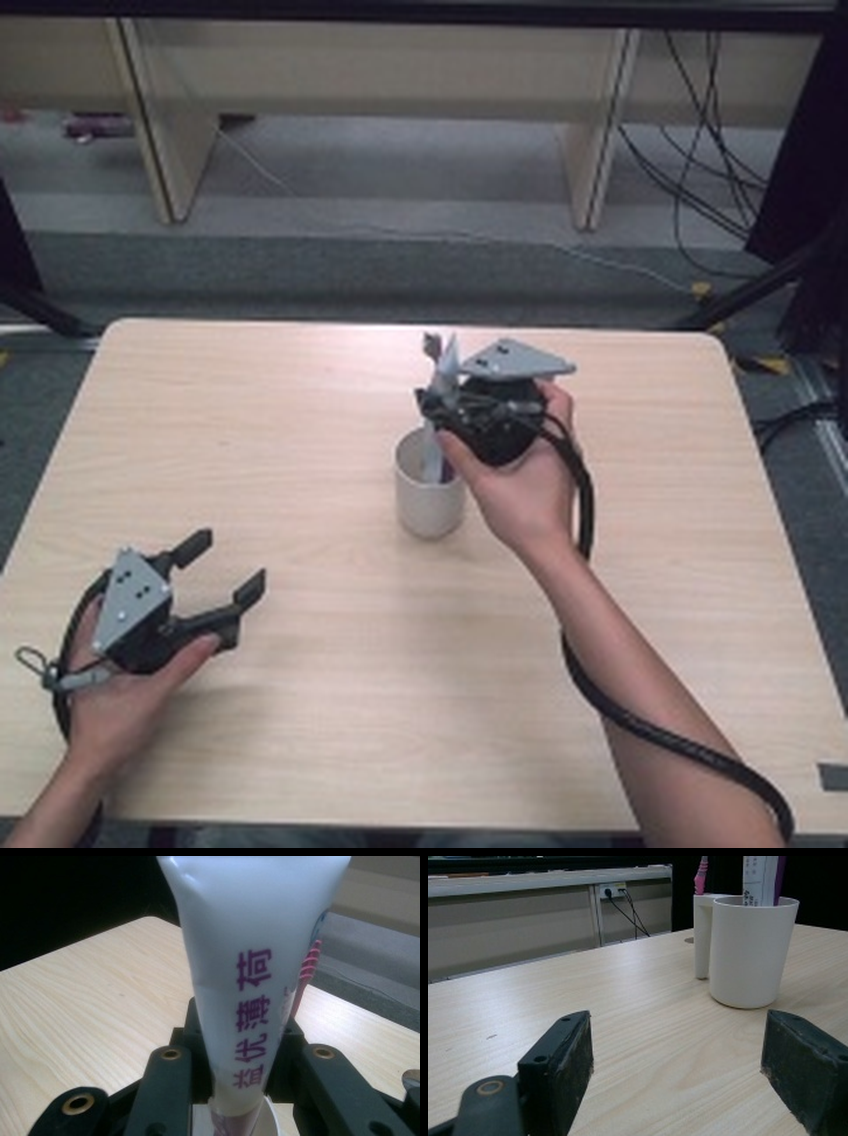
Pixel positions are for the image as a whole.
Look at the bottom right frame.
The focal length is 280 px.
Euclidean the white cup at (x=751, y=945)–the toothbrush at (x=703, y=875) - 4.2 inches.
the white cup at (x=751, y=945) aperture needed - 2.7 inches.
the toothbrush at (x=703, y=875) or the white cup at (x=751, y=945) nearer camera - The white cup.
